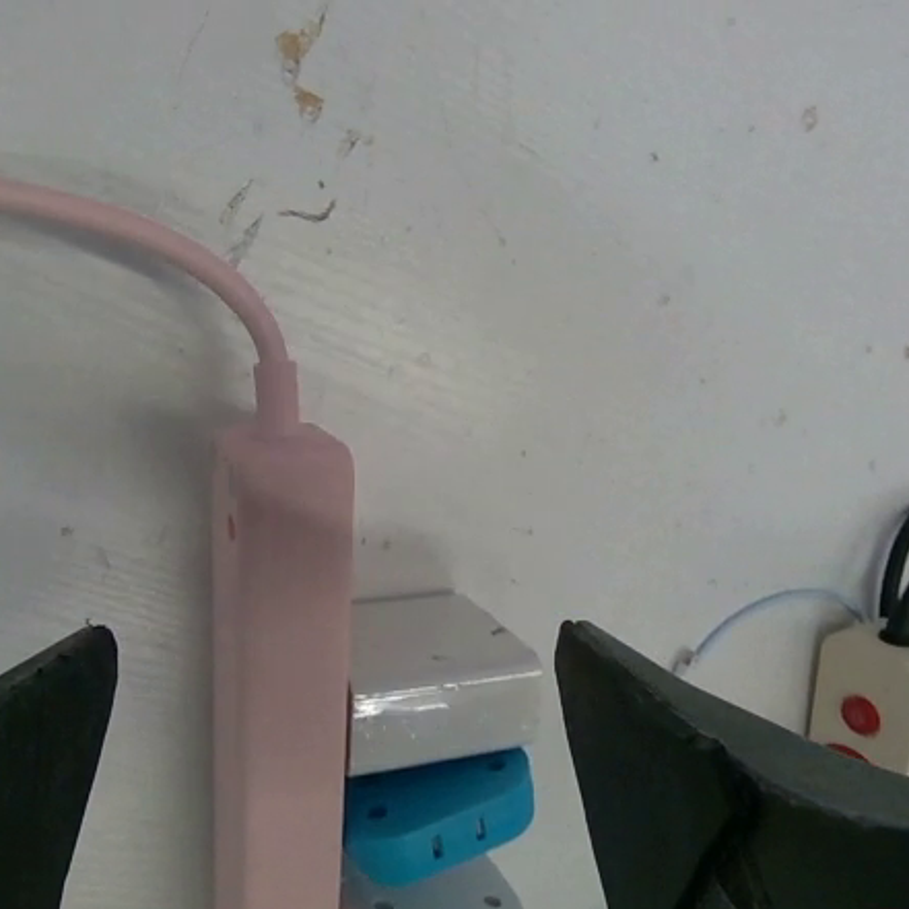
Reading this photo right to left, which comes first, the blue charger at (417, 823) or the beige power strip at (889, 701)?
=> The beige power strip
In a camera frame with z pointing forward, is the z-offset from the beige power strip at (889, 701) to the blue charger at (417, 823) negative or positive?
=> Negative
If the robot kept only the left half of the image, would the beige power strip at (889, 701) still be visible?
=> No
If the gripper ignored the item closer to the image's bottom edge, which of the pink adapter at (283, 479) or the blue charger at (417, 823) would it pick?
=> The pink adapter
